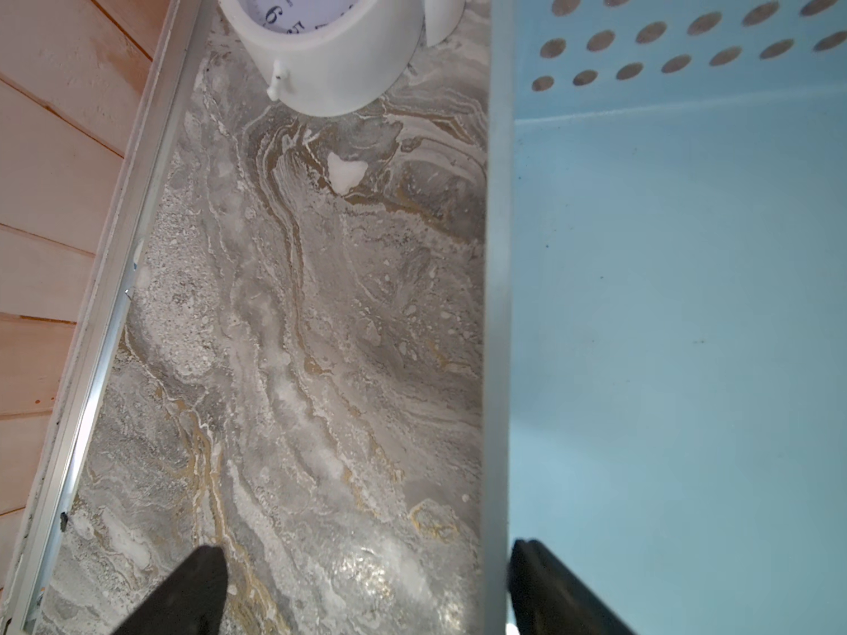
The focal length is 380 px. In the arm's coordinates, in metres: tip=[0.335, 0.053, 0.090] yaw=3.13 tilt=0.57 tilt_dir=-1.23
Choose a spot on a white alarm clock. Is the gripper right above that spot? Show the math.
White alarm clock: at (330, 51)
Going straight down, the gripper lands at: (405, 470)
Error right in the picture ~ -0.023 m
Error up in the picture ~ 0.164 m
Picture right, in the arm's axes = (cos(yaw), sin(yaw)) = (cos(3.13), sin(3.13)) = (-1.000, 0.012)
Picture up, in the arm's axes = (-sin(yaw), cos(yaw)) = (-0.012, -1.000)
Move = error right * picture right + error up * picture up = -0.023 * (-1.000, 0.012) + 0.164 * (-0.012, -1.000) = (0.021, -0.164) m
New position = tip + move = (0.335, 0.053) + (0.021, -0.164) = (0.356, -0.111) m
Distance to move = sqrt(0.021**2 + (-0.164)**2) = 0.165 m
Lined up (within 0.02 m)? 0.165 >= 0.02, so no
